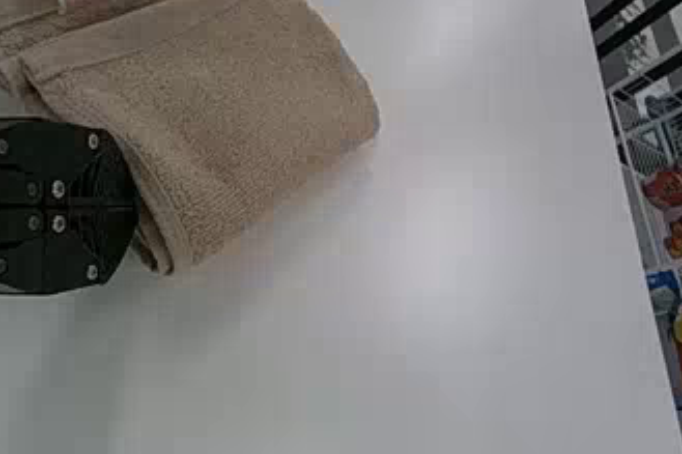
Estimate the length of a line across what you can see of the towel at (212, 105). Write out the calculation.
Real size ≈ 12.7 cm
Edges: (150, 7), (275, 202)
Size in pixels = √((275 − 150)² + (202 − 7)²) = 232 px
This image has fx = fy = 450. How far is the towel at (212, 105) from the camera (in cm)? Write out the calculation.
Depth = focal length × real size / size in pixels = 450 × 12.7 / 232 = 24.6 cm
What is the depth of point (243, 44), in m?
0.265
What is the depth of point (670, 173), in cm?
127.7
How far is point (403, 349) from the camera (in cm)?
25.7
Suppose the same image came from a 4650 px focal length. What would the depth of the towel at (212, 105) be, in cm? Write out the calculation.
Depth = focal length × real size / size in pixels = 4650 × 12.7 / 232 = 254.5 cm
